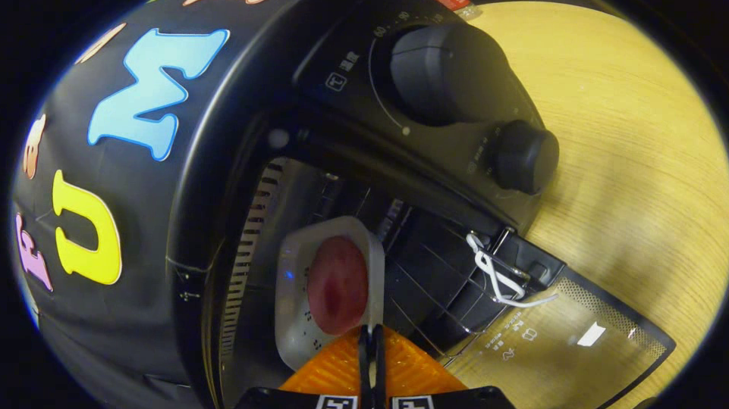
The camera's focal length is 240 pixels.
sensor-to-toaster oven located at (249, 179) distance ... 0.065 m
sensor-to-point at (541, 271) distance ... 0.100 m
sensor-to-point at (320, 152) distance ... 0.066 m
sensor-to-point at (386, 156) distance ... 0.073 m
sensor-to-point at (457, 184) distance ... 0.088 m
sensor-to-point at (551, 220) distance ... 0.130 m
range the point at (492, 115) to the toaster oven located at (249, 179) ... 0.083 m
